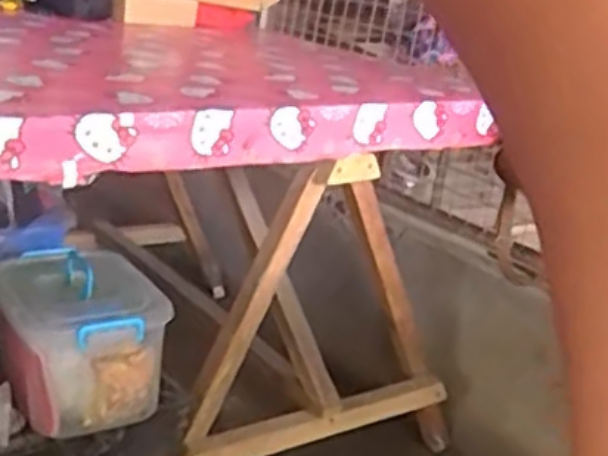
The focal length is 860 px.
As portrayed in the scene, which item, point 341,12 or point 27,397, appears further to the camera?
point 341,12

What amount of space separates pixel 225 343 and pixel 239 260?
1.09 metres

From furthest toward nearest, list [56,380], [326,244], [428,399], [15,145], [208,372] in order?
1. [326,244]
2. [428,399]
3. [208,372]
4. [56,380]
5. [15,145]

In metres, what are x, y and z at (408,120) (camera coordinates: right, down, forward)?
(0.183, -0.190, 1.504)

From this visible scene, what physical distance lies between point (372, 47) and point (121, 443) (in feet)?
4.28

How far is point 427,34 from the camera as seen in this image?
231.1 cm

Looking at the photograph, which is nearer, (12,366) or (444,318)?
(12,366)

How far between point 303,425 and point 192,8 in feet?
3.90

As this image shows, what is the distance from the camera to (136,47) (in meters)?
2.12

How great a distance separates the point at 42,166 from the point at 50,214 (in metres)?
0.71

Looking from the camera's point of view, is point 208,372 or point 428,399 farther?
point 428,399

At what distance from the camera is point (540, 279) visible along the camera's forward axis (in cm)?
184.5

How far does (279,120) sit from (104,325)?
1.358 ft

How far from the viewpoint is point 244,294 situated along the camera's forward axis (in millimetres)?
1620

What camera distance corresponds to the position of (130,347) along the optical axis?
1.35 m

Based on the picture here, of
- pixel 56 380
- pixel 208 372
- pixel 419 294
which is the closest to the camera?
pixel 56 380

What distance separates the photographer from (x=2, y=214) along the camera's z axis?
167.2 cm

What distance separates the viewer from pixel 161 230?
2.73 m

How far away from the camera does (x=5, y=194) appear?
1643mm

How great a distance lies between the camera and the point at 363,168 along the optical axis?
157.3 cm

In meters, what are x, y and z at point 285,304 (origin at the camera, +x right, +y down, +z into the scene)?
(-0.038, 0.158, 1.761)

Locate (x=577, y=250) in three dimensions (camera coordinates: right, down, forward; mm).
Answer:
(47, 4, 148)

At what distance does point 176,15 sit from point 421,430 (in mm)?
1228
